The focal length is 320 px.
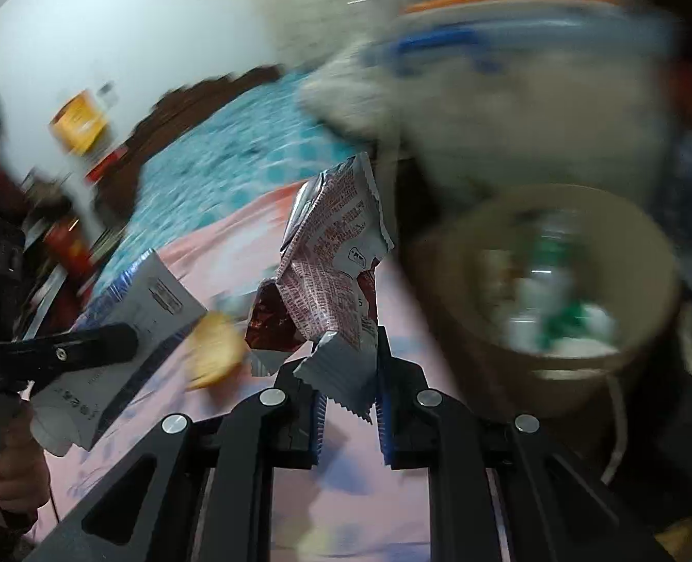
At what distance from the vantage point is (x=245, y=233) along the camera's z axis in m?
0.540

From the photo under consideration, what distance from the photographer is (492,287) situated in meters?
0.307

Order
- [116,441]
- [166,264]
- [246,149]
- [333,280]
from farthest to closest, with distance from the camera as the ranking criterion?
[246,149], [166,264], [116,441], [333,280]

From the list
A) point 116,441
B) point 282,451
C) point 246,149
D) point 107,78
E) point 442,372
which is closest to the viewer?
point 282,451

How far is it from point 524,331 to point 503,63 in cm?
27.9

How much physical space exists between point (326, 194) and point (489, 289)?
0.856 ft

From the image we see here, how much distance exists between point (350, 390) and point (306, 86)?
71.6 centimetres

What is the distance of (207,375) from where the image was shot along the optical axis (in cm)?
26.1

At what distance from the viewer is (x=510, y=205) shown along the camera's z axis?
1.016 feet

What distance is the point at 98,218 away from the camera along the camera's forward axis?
1839 mm

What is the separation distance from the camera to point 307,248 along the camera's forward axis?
9.5 centimetres

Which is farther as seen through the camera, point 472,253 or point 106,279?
point 106,279

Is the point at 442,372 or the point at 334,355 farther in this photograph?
the point at 442,372

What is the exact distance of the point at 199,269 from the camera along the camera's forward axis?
50.4 cm

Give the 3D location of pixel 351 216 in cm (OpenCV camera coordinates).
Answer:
(0.2, -2.1, 10.4)

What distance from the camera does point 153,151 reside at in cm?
185.6

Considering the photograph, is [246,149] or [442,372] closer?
[442,372]

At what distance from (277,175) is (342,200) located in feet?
2.137

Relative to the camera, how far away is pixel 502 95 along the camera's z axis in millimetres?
281

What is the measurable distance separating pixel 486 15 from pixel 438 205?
0.460 meters

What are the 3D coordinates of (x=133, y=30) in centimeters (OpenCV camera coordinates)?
(-159.4, -180.9, 138.2)

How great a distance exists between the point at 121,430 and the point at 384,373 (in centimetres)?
35.4

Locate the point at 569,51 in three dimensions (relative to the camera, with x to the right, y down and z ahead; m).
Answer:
(0.202, -0.203, 0.175)
